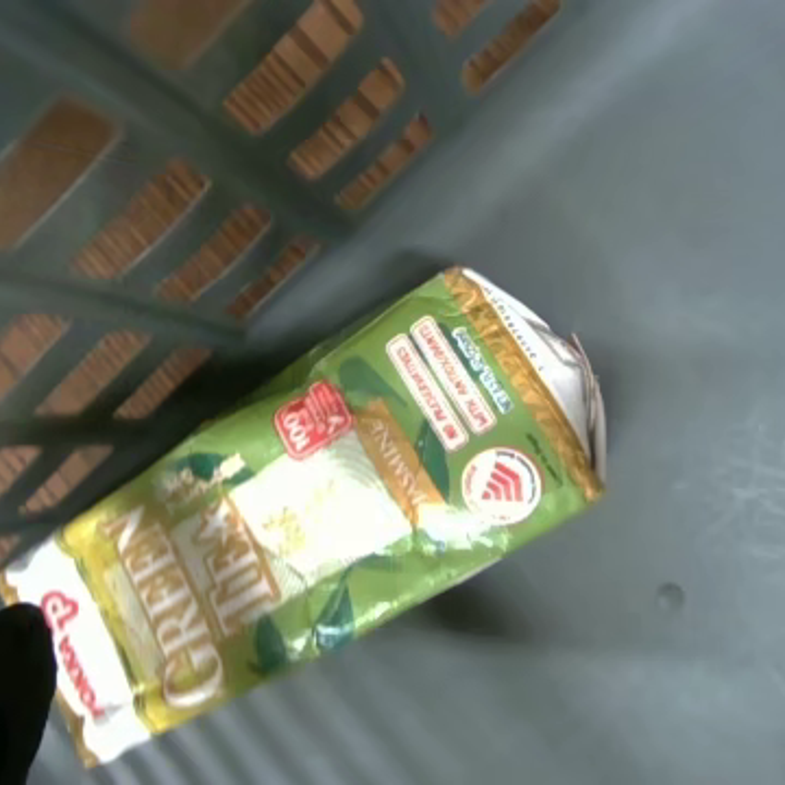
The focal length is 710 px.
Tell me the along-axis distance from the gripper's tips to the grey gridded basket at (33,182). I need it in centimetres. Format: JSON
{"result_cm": 2.9}
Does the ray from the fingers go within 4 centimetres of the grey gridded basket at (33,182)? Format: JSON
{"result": false}
